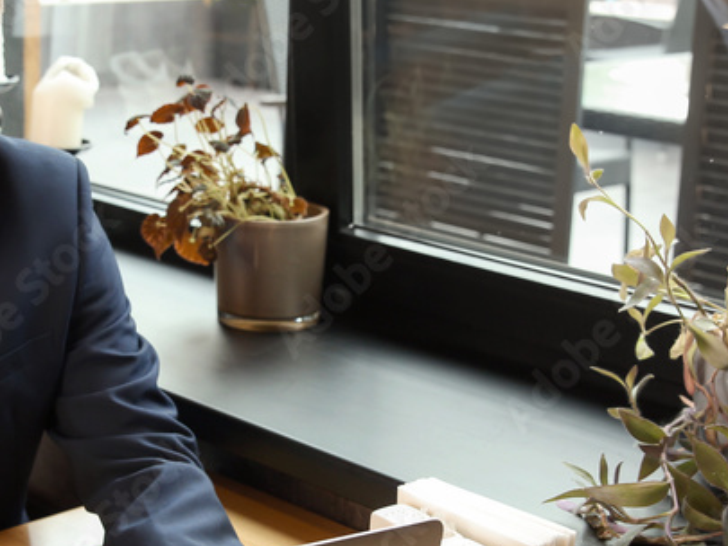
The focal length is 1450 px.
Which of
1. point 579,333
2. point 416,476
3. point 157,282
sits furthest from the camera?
point 157,282

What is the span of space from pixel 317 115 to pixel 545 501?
2.60 feet

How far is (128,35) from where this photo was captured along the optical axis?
239cm

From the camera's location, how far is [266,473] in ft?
5.51

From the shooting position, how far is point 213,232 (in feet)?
6.49

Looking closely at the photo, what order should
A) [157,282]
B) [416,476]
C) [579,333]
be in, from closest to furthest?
[416,476] < [579,333] < [157,282]

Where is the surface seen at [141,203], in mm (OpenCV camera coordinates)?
(-374, -117, 2416)

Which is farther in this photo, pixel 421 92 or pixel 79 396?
pixel 421 92

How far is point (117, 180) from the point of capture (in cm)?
248

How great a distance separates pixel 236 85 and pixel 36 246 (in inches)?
26.9

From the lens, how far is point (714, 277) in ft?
5.60

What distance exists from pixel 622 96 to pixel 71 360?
2.34ft

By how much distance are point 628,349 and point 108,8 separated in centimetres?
110

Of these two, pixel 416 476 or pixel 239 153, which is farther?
pixel 239 153

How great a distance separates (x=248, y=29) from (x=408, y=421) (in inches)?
30.1

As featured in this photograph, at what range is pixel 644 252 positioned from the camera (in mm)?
1466

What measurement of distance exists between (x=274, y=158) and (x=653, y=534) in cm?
97

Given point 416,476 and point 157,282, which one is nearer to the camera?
point 416,476

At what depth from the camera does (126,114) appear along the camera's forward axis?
243cm

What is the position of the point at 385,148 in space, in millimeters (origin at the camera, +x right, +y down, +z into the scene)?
(28, -175, 2060)

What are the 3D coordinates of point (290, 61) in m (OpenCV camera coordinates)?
(-0.11, -0.30, 2.10)

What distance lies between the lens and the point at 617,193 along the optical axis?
1.79 meters

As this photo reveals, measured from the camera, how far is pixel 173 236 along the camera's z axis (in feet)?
6.49
